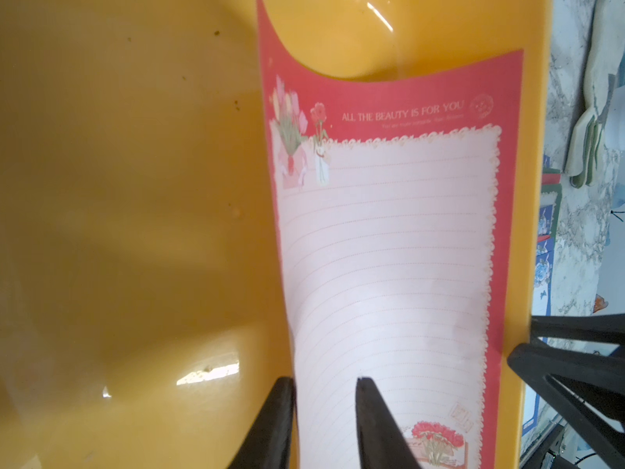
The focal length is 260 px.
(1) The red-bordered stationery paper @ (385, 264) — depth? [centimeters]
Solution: 13.1 cm.
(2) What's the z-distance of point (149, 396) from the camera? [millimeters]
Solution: 103 mm.
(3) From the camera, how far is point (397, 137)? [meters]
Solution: 0.122 m.
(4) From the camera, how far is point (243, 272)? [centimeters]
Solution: 11.8 cm.
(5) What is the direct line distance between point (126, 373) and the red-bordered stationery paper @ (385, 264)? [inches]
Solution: 4.5 in.
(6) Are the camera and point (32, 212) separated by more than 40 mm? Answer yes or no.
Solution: Yes.
